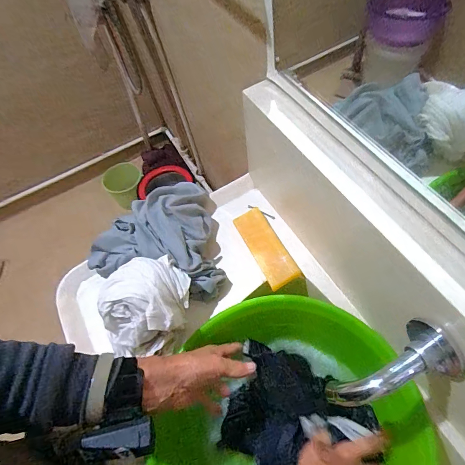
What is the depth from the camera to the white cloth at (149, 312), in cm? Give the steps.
Edges: (139, 257), (139, 357)
Real size across the view ≈ 14.6 cm
Size in the image = 357 − 257 = 100 px
Focal length ≈ 330 px
Distance = focal length × real size / size in the image = 330 × 14.6 / 100 = 48.2 cm
